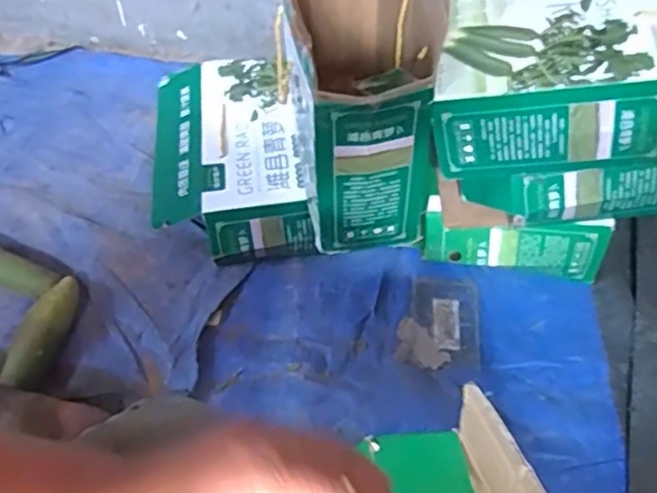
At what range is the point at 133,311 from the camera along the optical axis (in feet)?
3.114

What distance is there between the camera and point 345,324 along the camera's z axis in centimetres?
94.1

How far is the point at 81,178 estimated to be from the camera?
1.099 metres

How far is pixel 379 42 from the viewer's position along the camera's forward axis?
3.335 ft

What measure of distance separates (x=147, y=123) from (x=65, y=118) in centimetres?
15.8

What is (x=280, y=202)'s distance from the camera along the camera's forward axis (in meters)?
0.926

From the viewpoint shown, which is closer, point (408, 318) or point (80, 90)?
point (408, 318)

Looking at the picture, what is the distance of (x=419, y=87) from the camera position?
66.5cm

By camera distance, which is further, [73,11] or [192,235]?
[73,11]

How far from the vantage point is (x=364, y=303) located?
965mm

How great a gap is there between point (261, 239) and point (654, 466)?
591 millimetres

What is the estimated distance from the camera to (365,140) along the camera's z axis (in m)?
0.703

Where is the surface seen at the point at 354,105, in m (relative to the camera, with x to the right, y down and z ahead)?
(0.026, -0.146, 0.661)

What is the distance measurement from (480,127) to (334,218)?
0.678 ft

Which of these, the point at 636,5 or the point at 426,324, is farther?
the point at 426,324

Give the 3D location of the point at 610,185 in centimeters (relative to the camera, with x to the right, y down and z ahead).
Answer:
(35.4, -7.7, 80.9)

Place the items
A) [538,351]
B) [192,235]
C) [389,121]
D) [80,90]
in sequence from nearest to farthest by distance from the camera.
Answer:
[389,121] < [538,351] < [192,235] < [80,90]

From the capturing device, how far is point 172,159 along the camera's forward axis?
101.5 cm

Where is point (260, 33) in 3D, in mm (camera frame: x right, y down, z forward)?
(-137, -427, 1278)

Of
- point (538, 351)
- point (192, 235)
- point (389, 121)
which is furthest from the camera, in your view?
point (192, 235)

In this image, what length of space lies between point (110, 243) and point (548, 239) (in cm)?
67.3

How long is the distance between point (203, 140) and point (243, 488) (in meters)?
0.829

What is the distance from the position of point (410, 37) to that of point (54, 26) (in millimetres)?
884
